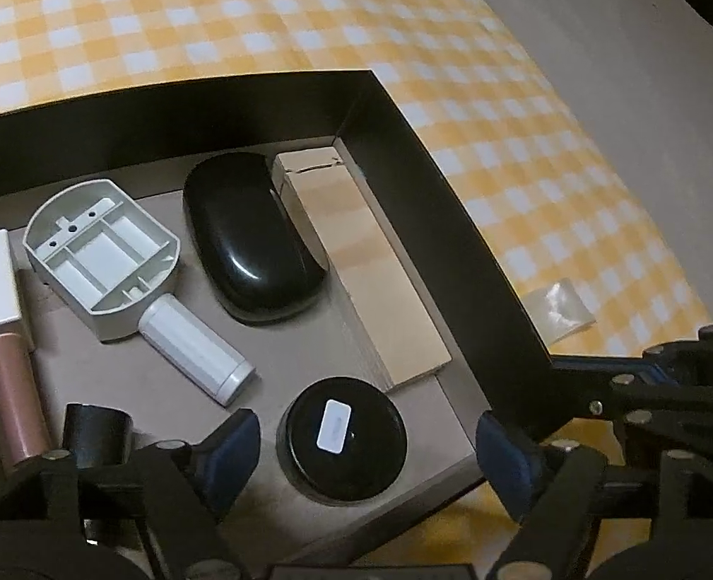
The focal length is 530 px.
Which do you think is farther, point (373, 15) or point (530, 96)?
point (530, 96)

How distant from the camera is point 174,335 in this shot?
0.618 ft

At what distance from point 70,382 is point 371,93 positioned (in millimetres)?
180

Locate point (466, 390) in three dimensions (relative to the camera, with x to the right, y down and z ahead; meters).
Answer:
(0.049, 0.045, 0.229)

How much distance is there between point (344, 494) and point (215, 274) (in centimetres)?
9.9

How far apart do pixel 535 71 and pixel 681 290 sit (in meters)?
0.243

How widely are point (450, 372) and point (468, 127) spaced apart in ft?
0.647

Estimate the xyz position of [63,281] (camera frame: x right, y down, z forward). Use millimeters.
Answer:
(-116, -4, 187)

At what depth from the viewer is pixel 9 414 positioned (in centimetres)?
14.5

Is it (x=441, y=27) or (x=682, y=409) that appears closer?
(x=682, y=409)

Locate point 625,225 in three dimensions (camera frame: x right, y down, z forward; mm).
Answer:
(214, -52, 381)

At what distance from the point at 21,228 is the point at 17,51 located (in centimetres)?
13.2

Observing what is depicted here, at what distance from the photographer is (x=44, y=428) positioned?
154mm

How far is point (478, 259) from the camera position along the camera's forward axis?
0.206 meters

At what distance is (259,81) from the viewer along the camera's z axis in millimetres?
208

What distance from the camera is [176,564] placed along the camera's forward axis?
0.063 m

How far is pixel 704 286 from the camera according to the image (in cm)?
40.3

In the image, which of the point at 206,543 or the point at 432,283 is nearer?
the point at 206,543

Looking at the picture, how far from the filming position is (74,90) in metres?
0.245

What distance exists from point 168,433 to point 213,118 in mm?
131

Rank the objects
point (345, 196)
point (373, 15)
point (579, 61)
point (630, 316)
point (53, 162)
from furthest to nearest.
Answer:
1. point (579, 61)
2. point (373, 15)
3. point (630, 316)
4. point (345, 196)
5. point (53, 162)

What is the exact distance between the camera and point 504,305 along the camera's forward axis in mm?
200

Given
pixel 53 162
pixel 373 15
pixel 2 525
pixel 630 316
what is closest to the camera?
pixel 2 525
